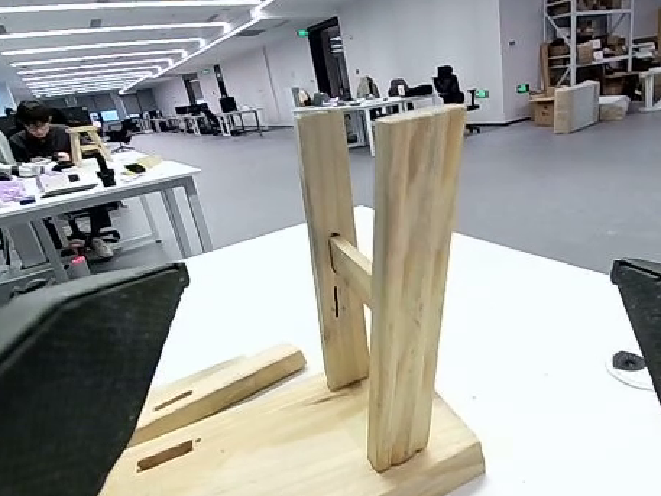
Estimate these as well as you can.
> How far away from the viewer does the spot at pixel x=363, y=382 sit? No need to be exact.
14 in
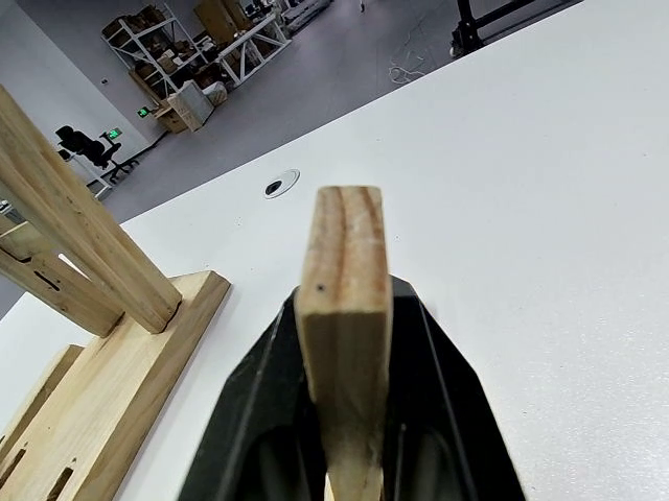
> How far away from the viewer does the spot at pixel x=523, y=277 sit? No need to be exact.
7 in
